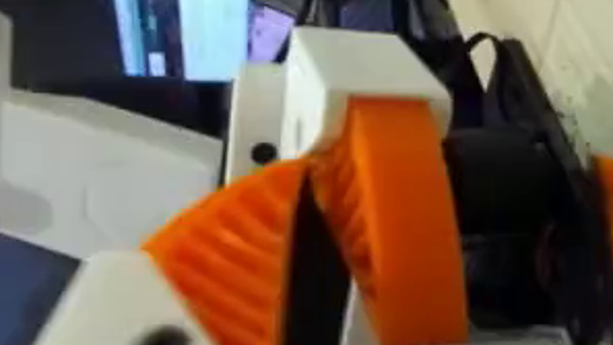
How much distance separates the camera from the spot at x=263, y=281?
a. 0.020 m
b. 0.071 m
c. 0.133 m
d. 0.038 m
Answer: c
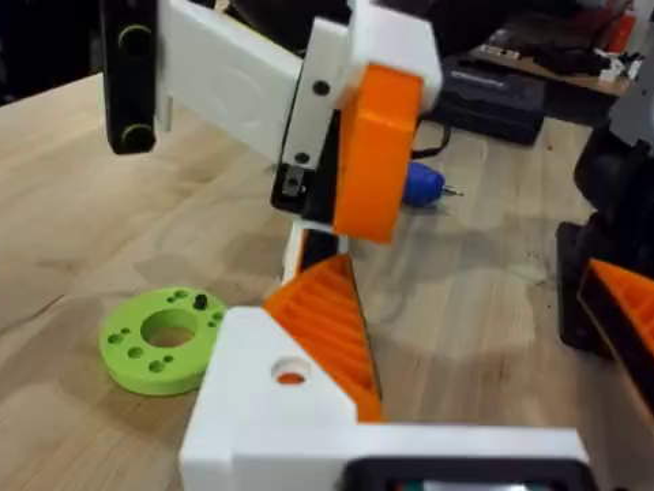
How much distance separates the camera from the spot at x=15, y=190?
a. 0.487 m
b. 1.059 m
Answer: a
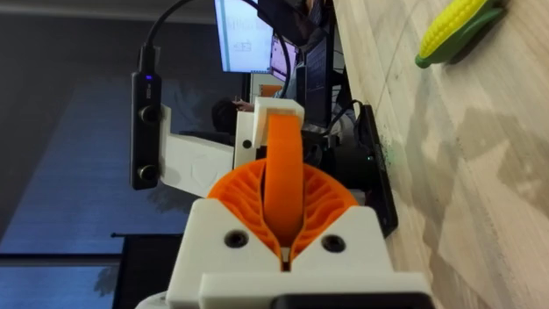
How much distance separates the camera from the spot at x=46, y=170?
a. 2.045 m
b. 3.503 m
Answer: a
